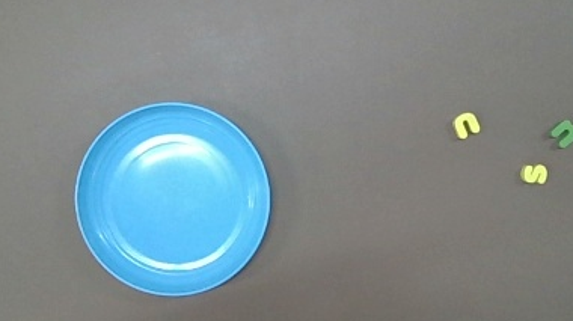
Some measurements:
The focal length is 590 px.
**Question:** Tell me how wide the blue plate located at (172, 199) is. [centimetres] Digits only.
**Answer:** 19.6

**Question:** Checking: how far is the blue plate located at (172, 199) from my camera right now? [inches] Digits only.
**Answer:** 24.0

